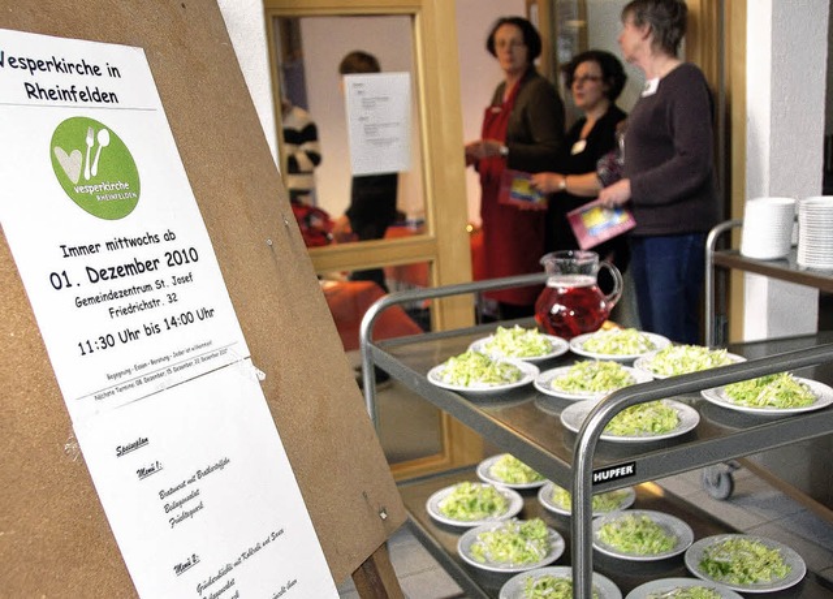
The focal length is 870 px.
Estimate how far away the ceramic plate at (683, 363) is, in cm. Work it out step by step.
Endpoints: (634, 366), (746, 359)
Real span ≈ 20.0 cm
Span in pixels = √((746 - 634)² + (366 - 359)²) = 112 px
Distance from the camera = focal length × real span / span in pixels = 870 × 20.0 / 112 = 155.4 cm
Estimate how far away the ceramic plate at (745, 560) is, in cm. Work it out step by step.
Endpoints: (686, 552), (805, 576)
Real span ≈ 22.7 cm
Span in pixels = √((805 - 686)² + (576 - 552)²) = 121 px
Distance from the camera = focal length × real span / span in pixels = 870 × 22.7 / 121 = 163.2 cm
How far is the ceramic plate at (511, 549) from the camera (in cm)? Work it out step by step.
Endpoints: (458, 555), (562, 537)
Real span ≈ 20.9 cm
Span in pixels = √((562 - 458)² + (555 - 537)²) = 106 px
Distance from the camera = focal length × real span / span in pixels = 870 × 20.9 / 106 = 171.5 cm
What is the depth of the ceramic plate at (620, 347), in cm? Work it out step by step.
Endpoints: (569, 343), (670, 343)
Real span ≈ 19.8 cm
Span in pixels = 670 - 569 = 101 px
Distance from the camera = focal length × real span / span in pixels = 870 × 19.8 / 101 = 170.6 cm
